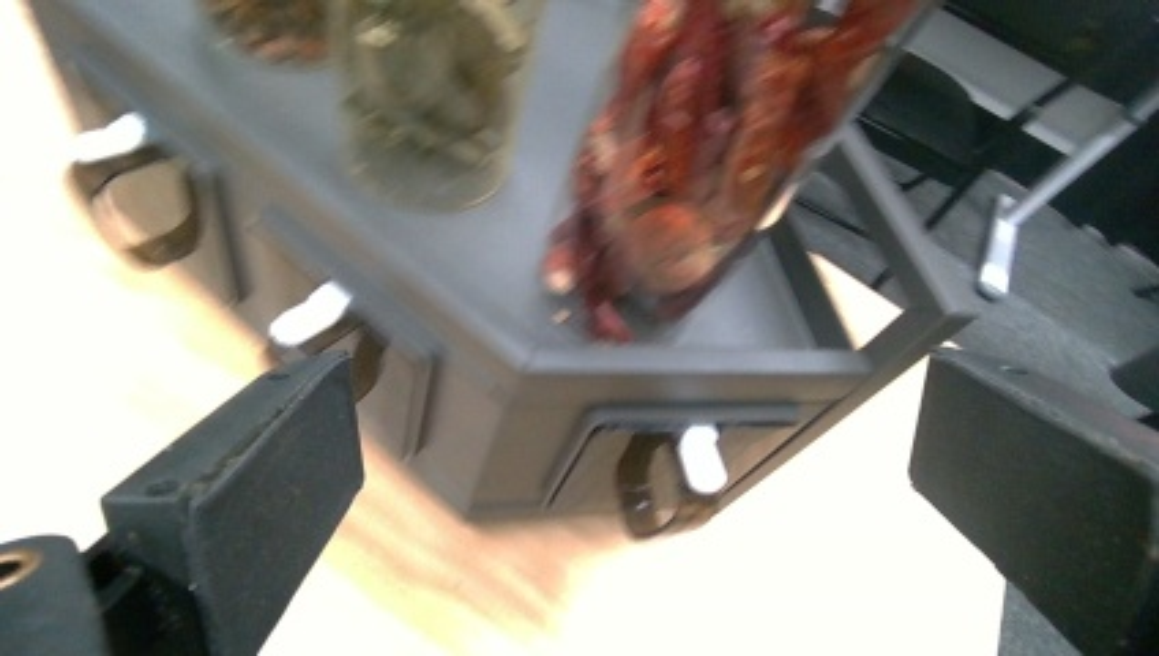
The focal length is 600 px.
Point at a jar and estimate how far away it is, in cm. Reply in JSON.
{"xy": [433, 53], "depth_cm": 18.1}
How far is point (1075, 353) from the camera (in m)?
1.501
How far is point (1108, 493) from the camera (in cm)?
6.2
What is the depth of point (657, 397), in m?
0.194
